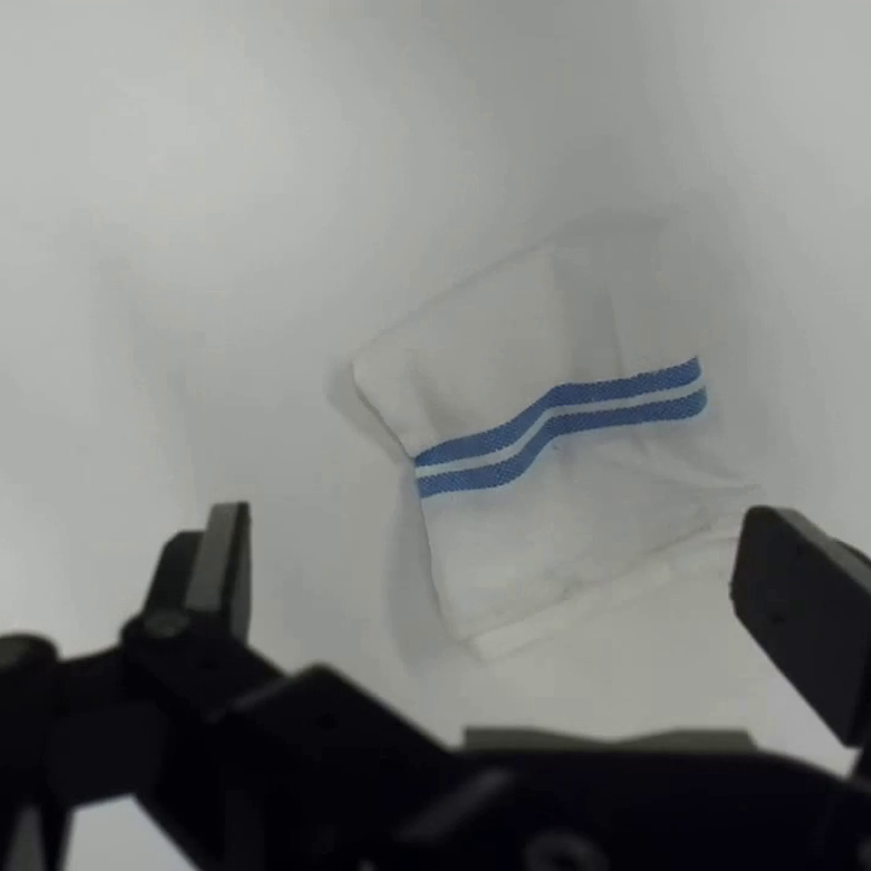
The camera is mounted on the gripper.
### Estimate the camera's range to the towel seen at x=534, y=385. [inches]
approximately 16.3 in

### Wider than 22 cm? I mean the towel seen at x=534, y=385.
no

